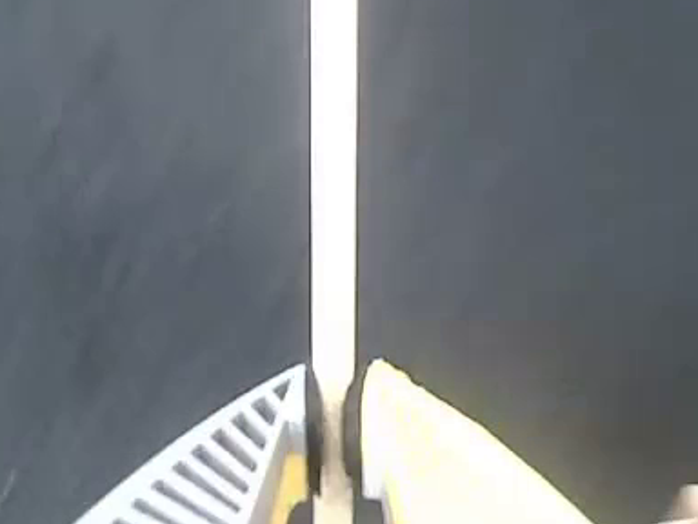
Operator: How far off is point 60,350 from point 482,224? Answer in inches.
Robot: 7.1 inches
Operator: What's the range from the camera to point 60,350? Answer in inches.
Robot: 12.7 inches
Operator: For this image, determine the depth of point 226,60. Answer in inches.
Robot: 14.5 inches
